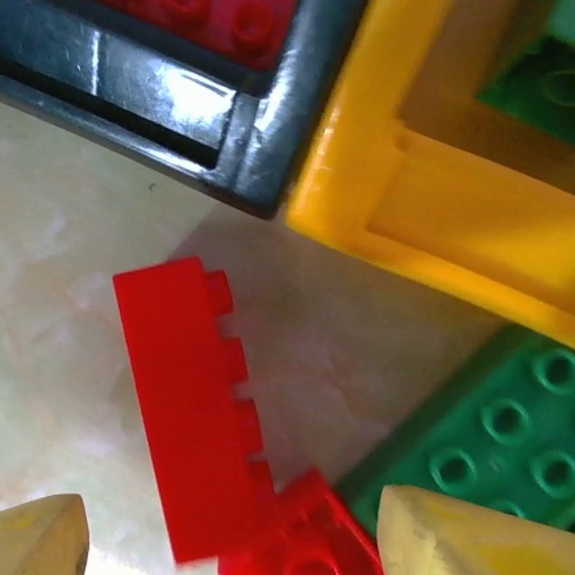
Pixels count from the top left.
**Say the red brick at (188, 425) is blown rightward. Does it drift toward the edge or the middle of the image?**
the middle

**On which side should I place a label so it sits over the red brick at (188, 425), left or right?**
left

